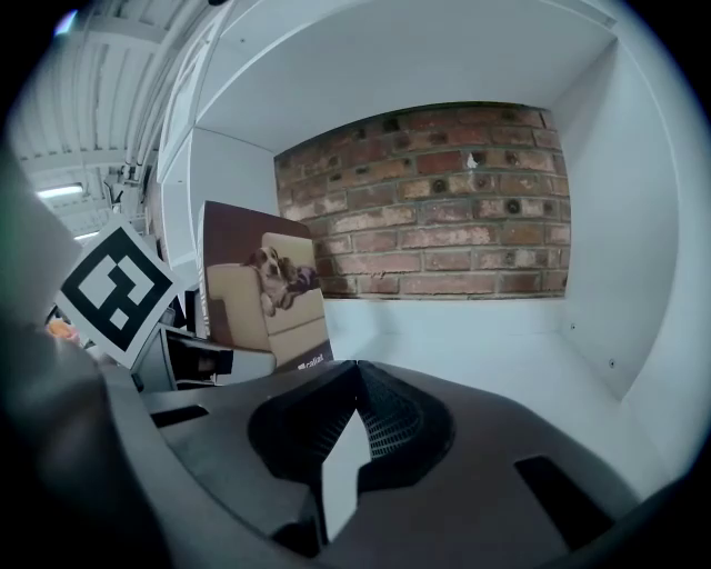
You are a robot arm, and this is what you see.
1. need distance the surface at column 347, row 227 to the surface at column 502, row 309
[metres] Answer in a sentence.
The Euclidean distance from the surface at column 347, row 227 to the surface at column 502, row 309 measures 0.423 m.
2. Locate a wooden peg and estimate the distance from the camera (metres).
This photo doesn't show any wooden peg.
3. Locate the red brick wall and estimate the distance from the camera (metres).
column 444, row 201, 0.339 m
